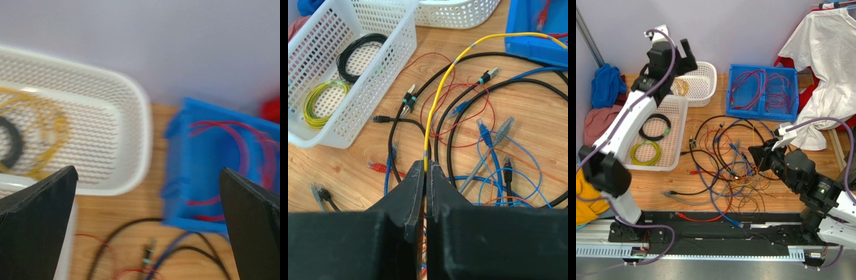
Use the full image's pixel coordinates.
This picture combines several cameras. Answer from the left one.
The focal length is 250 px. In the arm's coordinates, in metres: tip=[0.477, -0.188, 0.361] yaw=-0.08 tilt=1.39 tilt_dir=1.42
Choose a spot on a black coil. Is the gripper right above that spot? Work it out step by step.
Black coil: at (10, 131)
Spot straight below the gripper: (76, 242)
Offset right in the image ≈ -0.141 m
Offset up in the image ≈ 0.174 m
Image right, in the arm's axes = (cos(yaw), sin(yaw)) = (cos(-0.08), sin(-0.08)) = (0.997, -0.080)
Image up, in the arm's axes = (-sin(yaw), cos(yaw)) = (0.080, 0.997)
Move = offset right × image right + offset up × image up = -0.141 × (0.997, -0.080) + 0.174 × (0.080, 0.997) = (-0.127, 0.185) m
Target = tip + move = (0.477, -0.188) + (-0.127, 0.185) = (0.350, -0.003) m
Distance to move = √((-0.127)² + 0.185²) = 0.224 m
Lined up (within 0.02 m)? 0.224 ≥ 0.02, so no
